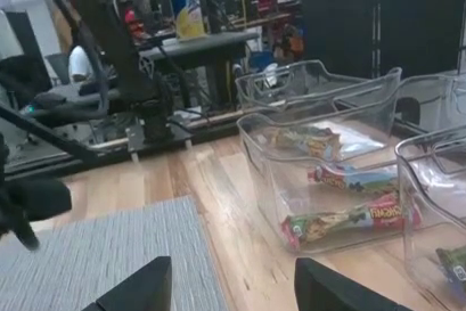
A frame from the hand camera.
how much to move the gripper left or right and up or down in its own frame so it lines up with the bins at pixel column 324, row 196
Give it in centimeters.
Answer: 11.8 cm right; 6.9 cm down
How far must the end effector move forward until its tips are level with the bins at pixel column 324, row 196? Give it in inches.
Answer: about 10.4 in
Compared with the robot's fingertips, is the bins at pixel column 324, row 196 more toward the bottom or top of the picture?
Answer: top
